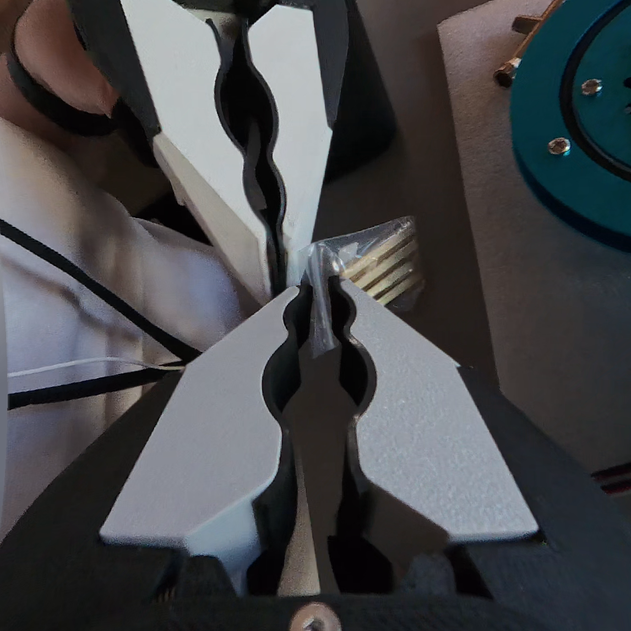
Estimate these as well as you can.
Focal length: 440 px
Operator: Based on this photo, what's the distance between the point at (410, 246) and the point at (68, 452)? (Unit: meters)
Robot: Around 0.157 meters
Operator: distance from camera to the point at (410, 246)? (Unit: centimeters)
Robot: Around 17.2 centimeters
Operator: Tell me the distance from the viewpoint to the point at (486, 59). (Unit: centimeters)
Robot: Around 20.8 centimeters
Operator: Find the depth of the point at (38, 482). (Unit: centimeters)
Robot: Around 16.5 centimeters
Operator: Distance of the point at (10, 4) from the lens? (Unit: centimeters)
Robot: Around 277.7 centimeters
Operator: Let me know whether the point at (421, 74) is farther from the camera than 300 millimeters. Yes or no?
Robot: No
